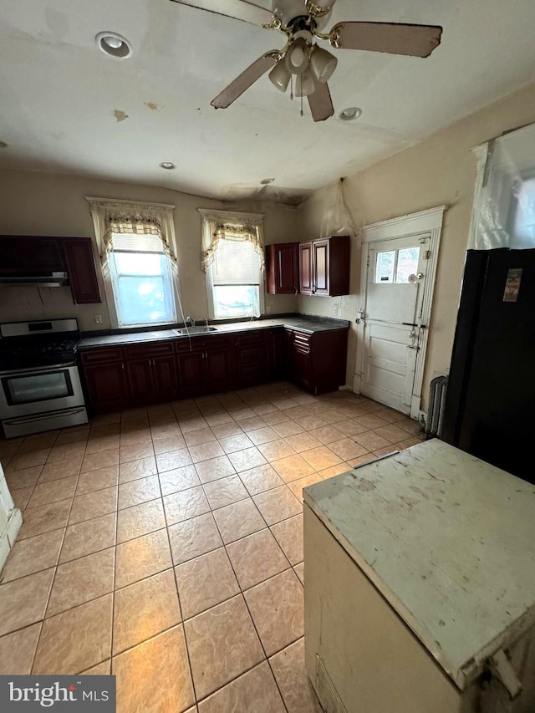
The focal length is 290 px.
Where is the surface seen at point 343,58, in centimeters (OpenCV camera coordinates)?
(45, -174, 169)

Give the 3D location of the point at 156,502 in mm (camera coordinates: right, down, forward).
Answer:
(-813, 1074, 2121)

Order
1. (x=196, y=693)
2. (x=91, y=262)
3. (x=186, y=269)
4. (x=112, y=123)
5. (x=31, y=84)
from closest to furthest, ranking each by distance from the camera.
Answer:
1. (x=196, y=693)
2. (x=31, y=84)
3. (x=112, y=123)
4. (x=91, y=262)
5. (x=186, y=269)

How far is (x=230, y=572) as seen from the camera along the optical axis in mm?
1604

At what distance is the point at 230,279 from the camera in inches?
174

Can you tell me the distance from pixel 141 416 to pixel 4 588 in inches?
79.3

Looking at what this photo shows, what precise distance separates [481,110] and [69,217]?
417 centimetres

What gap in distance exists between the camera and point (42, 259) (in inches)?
125

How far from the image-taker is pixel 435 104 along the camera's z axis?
2.12m

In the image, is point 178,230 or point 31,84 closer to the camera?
point 31,84

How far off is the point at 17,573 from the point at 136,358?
7.51 feet

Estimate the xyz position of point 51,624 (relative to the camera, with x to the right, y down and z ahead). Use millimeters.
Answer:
(-1028, 1276, 1374)

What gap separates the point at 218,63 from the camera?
169 cm

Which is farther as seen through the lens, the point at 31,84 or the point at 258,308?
the point at 258,308

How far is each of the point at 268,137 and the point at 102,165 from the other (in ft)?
6.03

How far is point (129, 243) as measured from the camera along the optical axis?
3742 mm

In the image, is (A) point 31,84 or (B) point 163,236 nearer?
(A) point 31,84

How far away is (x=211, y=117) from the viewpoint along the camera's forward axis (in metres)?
2.23

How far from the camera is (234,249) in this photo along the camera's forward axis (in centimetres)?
438

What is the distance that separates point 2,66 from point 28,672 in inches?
121

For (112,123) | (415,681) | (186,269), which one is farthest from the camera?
(186,269)

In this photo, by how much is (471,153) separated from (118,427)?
4190 mm

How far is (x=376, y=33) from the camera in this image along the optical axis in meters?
1.16
